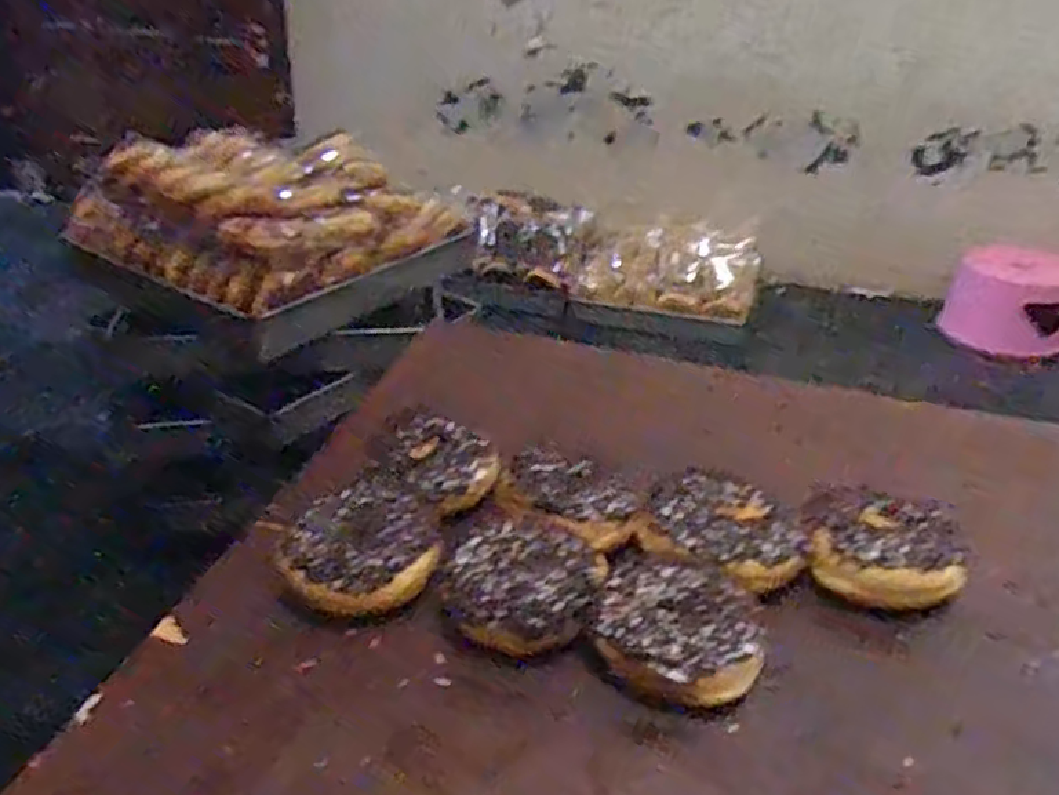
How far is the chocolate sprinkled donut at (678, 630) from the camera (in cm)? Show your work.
Edges: (589, 630), (765, 630)
Real span ≈ 9.7 cm
Span in the image = 765 − 589 = 176 px
Focal length ≈ 850 px
Depth = focal length × real span / span in the image = 850 × 9.7 / 176 = 46.8 cm
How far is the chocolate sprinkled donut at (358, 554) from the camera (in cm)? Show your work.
Edges: (276, 545), (443, 545)
Real span ≈ 10.1 cm
Span in the image = 443 − 276 = 167 px
Depth = focal length × real span / span in the image = 850 × 10.1 / 167 = 51.4 cm
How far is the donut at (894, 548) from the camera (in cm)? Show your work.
Edges: (810, 548), (968, 548)
Real span ≈ 9.8 cm
Span in the image = 968 − 810 = 158 px
Depth = focal length × real span / span in the image = 850 × 9.8 / 158 = 52.7 cm
